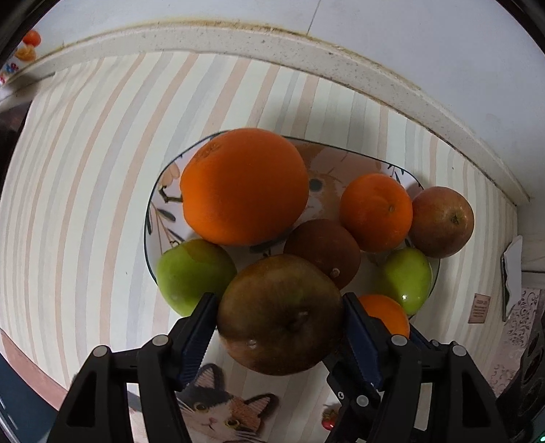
distance from the reddish apple located at <442, 221> to the patterned plate located at <353, 161> is roughly 4 inches
The range from the camera to the patterned plate located at <353, 161> is 7 inches.
Seen from the camera, the dark brown fruit located at <324, 252> lies at a depth of 5 inches.
From the camera, the reddish apple located at <442, 221> is more distant than the brown-green apple located at <280, 314> by 2 inches.
